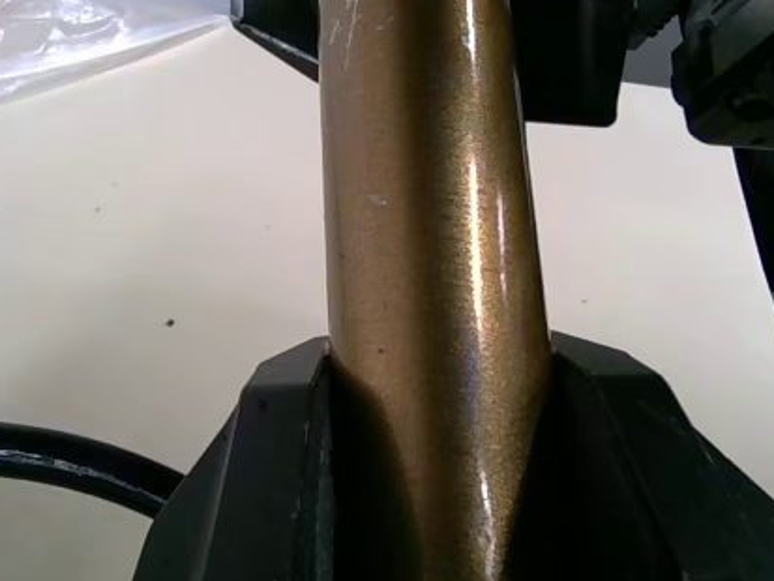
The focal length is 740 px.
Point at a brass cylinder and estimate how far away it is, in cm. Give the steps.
Pixel: (441, 349)
Edges: (331, 332), (546, 324)
Apparent size = sqrt((546 - 331)^2 + (332 - 324)^2) = 215 px
True size: about 2.4 cm
Distance from the camera = focal length * true size / apparent size = 740 * 2.4 / 215 = 8.3 cm
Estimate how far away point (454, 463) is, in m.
0.074
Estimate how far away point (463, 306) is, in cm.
8.0
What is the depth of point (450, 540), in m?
0.071
